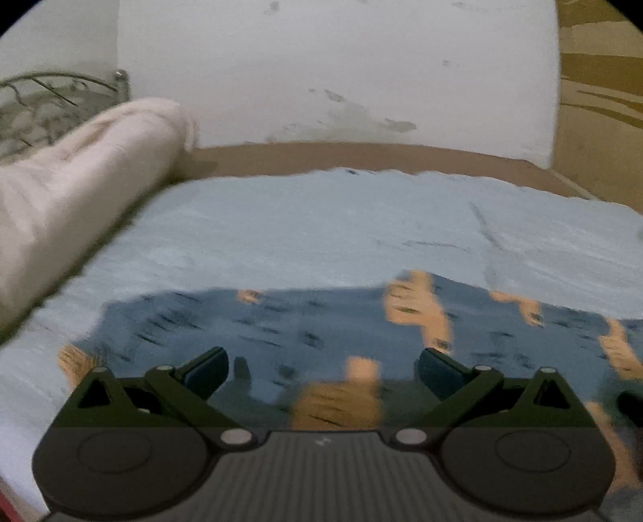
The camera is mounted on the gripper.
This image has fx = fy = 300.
the spot at pixel column 370, row 192 depth (from camera) - 474 millimetres
the spot at pixel column 511, row 68 depth value - 922 millimetres
line length the spot at pixel column 511, row 68 to the spot at pixel column 527, row 366 - 1478 millimetres
measured depth of the spot at pixel column 489, row 126 - 1119 millimetres
distance from camera to the spot at pixel column 418, row 85 - 1085 millimetres
